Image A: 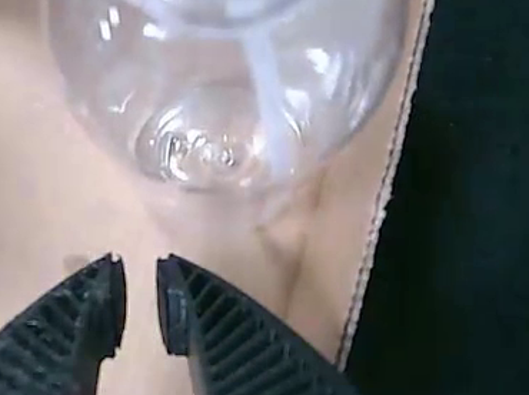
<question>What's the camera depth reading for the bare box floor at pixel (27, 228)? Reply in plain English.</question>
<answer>Roughly 0.155 meters from the viewpoint.</answer>
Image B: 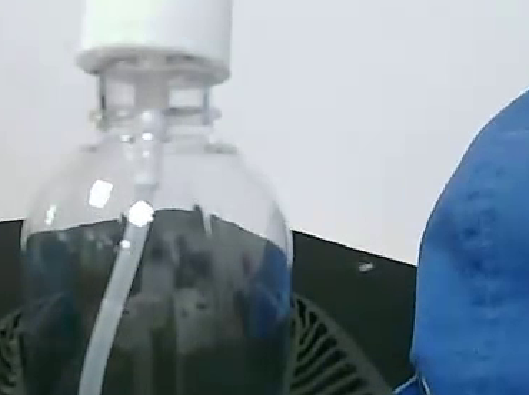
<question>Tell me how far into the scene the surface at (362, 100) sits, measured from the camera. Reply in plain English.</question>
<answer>It's 0.446 meters away.</answer>
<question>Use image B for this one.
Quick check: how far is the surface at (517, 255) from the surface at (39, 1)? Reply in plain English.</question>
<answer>roughly 0.578 meters</answer>
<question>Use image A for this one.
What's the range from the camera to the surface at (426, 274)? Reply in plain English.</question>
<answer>Looks like 0.158 meters.</answer>
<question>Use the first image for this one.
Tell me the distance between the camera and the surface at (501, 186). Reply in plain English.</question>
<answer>The surface at (501, 186) sits about 0.162 meters away.</answer>
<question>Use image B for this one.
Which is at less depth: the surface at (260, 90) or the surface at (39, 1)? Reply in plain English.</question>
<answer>Closer: the surface at (260, 90)</answer>
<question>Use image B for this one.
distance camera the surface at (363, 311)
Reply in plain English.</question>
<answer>It's roughly 0.298 meters from the lens.</answer>
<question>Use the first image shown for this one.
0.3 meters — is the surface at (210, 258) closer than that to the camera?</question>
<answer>yes</answer>
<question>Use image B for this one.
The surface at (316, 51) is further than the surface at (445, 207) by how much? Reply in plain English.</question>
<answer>Around 0.258 meters, I think.</answer>
